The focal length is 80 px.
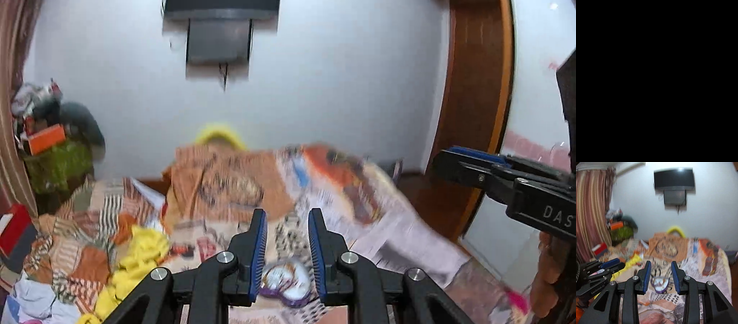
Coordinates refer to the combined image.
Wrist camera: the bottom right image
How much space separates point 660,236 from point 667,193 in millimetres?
882

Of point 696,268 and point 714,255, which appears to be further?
point 714,255

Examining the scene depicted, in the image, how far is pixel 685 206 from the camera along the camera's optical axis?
1194 mm

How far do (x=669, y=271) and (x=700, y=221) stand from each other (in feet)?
3.89

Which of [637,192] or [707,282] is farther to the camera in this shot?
[637,192]

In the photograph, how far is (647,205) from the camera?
4.770ft

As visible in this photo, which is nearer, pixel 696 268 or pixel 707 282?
pixel 707 282

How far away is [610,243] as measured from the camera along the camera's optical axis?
5.453ft

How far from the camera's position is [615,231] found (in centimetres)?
148.7

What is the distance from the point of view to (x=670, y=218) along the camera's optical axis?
4.617 feet

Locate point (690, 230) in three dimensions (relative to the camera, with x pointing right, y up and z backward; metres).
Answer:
(0.643, 0.244, -1.357)

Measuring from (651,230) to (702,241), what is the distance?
118.1 cm

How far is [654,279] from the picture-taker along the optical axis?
0.38 m

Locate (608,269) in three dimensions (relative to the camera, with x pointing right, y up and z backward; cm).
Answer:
(-10.3, -5.5, -13.1)

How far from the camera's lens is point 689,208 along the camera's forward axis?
1.18 metres

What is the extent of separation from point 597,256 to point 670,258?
1072mm

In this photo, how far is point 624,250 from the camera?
1.05 m
